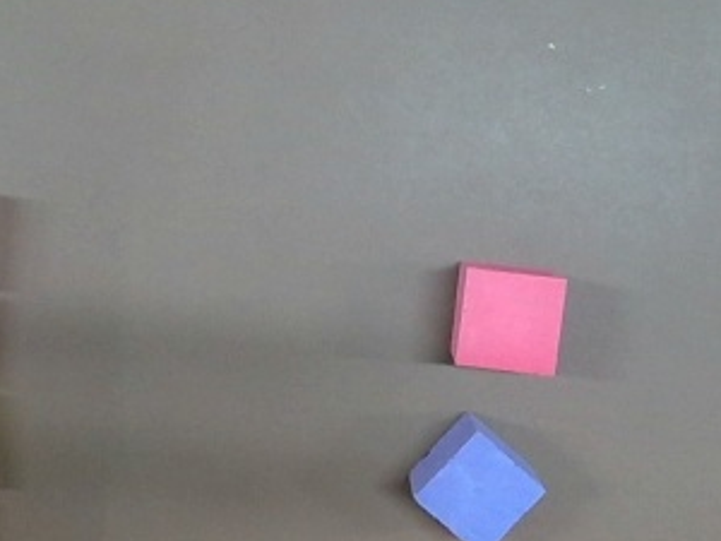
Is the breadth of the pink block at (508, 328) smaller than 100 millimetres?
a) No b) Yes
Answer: b
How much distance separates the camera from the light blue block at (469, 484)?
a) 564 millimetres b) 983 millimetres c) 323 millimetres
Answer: a
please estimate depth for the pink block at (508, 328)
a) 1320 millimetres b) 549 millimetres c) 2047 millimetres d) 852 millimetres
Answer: b
